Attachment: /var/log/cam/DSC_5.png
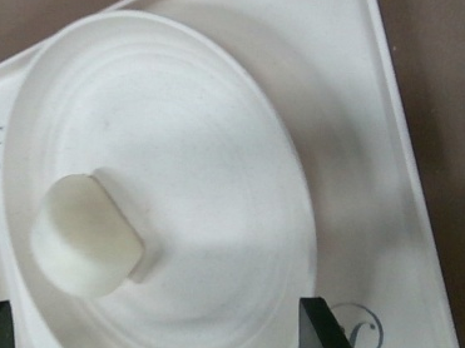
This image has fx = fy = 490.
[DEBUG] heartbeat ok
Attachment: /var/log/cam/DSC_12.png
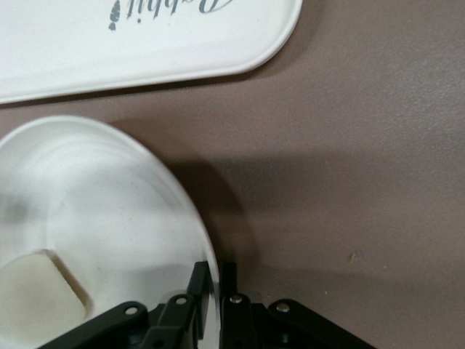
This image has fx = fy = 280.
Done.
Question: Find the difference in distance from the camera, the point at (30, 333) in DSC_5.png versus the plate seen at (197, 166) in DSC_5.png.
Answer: 4.0 in

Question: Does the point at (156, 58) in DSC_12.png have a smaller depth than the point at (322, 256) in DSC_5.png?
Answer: Yep

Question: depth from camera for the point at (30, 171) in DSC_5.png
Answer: 11.8 in

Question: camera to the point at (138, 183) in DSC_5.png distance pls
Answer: 10.2 in

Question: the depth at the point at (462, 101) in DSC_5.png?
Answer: 7.0 in

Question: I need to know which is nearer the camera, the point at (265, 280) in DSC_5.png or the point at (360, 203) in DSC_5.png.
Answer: The point at (360, 203) in DSC_5.png

